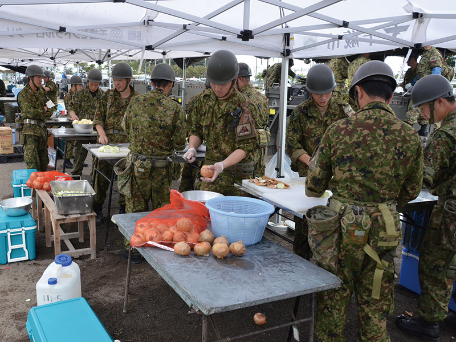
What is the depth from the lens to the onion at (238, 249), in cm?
239.1
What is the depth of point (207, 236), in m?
2.51
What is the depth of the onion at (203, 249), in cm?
239.8
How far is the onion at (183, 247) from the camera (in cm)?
239.1
